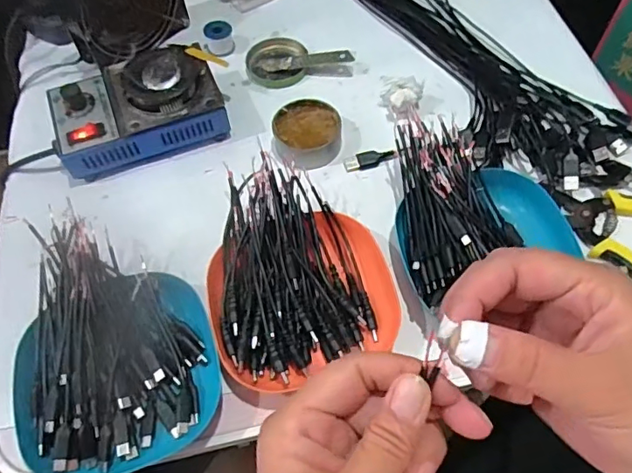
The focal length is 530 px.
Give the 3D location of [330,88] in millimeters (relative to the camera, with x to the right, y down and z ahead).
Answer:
(16, -153, 551)

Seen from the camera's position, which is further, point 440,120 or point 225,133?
point 225,133

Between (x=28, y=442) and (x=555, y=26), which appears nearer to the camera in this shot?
(x=28, y=442)

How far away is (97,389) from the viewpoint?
1.255 ft

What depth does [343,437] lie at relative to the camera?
0.731ft

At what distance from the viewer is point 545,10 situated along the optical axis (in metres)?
0.596

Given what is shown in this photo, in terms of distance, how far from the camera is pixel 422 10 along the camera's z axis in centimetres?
60.3

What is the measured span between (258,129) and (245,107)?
0.102 feet

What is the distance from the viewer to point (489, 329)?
0.205 meters

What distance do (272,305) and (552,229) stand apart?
0.238m

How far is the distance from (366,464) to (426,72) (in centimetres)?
45.4

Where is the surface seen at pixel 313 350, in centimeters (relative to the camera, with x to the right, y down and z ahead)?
(-0.2, 8.8, 41.1)

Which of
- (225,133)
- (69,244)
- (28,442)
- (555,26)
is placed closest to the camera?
(28,442)

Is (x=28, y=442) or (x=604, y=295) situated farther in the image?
(x=28, y=442)

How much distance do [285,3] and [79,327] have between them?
43.0 cm

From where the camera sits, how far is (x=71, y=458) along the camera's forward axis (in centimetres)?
36.9

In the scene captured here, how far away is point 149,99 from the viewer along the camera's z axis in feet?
1.599

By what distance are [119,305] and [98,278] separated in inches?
1.00

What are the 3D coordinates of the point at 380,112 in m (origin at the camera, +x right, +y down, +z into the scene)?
(0.065, -0.125, 0.534)

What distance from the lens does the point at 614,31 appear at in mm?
758

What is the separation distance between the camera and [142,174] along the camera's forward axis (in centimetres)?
51.2

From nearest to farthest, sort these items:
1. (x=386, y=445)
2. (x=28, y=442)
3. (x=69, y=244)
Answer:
(x=386, y=445), (x=28, y=442), (x=69, y=244)

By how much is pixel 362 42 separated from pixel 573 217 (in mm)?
294
